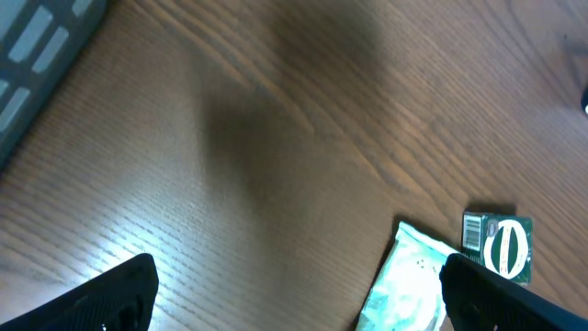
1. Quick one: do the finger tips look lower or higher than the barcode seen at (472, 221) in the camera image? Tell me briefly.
The finger tips are lower in the camera image.
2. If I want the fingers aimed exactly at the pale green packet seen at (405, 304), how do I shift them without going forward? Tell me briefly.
Roughly 8.9 centimetres to the right and 13.4 centimetres down.
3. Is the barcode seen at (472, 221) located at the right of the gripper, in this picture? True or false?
true
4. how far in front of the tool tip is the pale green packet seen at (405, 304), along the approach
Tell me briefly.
9.5 centimetres from the fingertips.
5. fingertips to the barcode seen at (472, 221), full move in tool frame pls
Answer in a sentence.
The TCP reaches the barcode seen at (472, 221) after a tool-frame translation of 16.7 centimetres to the right, 9.8 centimetres down and 15.9 centimetres forward.
